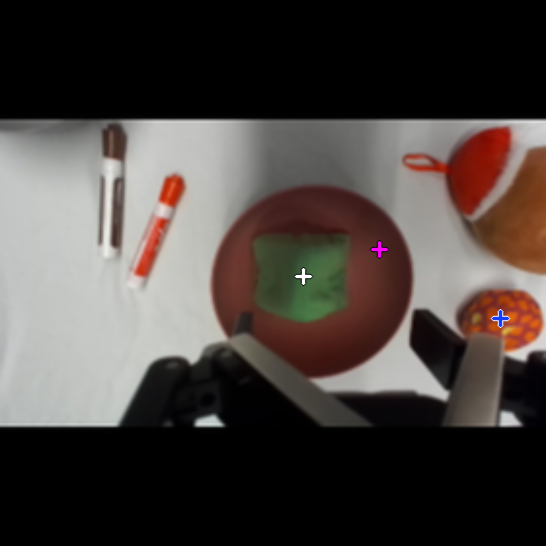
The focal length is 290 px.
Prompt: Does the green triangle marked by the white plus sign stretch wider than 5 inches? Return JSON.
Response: {"result": false}

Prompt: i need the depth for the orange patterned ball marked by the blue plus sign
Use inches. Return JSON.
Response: {"result_in": 11.2}

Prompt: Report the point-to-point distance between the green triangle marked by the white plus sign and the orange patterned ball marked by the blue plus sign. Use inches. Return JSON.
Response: {"result_in": 7.8}

